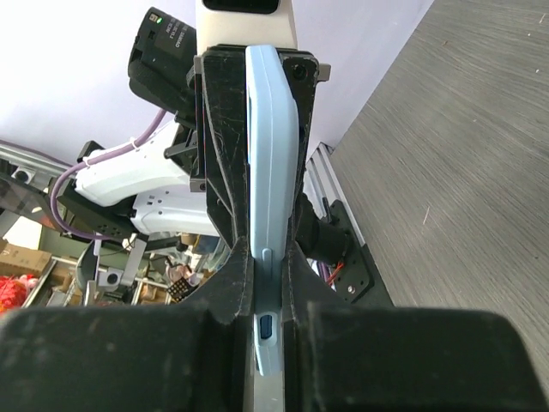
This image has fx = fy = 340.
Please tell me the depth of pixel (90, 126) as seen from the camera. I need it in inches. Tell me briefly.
It's roughly 27.0 inches from the lens.
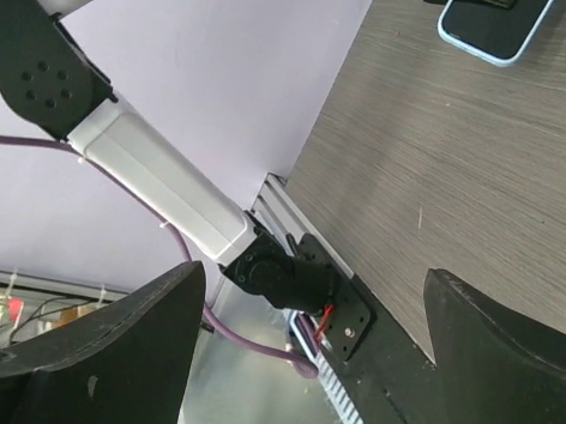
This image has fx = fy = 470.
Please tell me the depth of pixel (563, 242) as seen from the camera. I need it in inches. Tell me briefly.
It's roughly 13.3 inches from the lens.
